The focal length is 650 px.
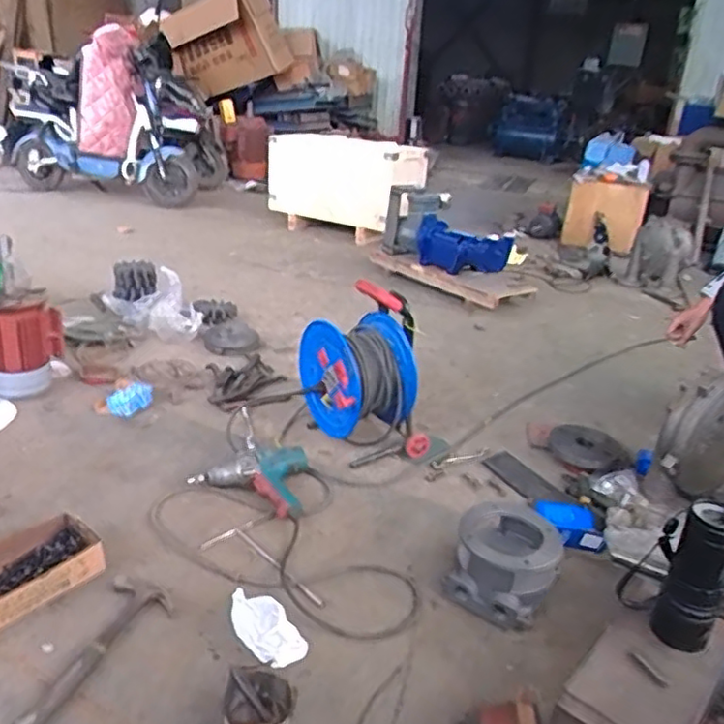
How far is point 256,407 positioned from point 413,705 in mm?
1040

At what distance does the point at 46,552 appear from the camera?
3.970 ft

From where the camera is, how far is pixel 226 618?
1.122 metres

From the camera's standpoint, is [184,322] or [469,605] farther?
[184,322]

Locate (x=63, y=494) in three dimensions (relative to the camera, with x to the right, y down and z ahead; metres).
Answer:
(-0.652, 0.289, 1.418)

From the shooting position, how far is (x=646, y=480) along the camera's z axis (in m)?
1.610

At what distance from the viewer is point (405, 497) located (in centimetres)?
156.1

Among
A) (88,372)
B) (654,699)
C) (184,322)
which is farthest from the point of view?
(184,322)

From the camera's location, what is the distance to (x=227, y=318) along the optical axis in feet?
7.573

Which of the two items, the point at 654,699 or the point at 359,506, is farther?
the point at 359,506

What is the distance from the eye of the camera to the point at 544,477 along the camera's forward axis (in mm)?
1735

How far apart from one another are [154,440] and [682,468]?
1.298 metres

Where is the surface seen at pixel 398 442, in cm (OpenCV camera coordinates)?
(9.9, 22.1, 177.2)

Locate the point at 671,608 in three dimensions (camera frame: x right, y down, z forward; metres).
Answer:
(0.297, 0.237, 0.623)

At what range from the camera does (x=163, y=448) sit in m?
1.612

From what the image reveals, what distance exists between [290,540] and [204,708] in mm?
423

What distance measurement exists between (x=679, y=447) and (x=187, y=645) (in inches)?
45.75

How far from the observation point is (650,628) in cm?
65.1

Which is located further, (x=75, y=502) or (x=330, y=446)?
(x=330, y=446)

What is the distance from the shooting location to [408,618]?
1.217 meters

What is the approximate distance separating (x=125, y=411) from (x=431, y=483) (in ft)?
2.732

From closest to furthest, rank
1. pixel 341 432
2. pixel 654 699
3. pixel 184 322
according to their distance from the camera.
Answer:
pixel 654 699 < pixel 341 432 < pixel 184 322

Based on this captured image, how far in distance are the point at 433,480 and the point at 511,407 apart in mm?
532
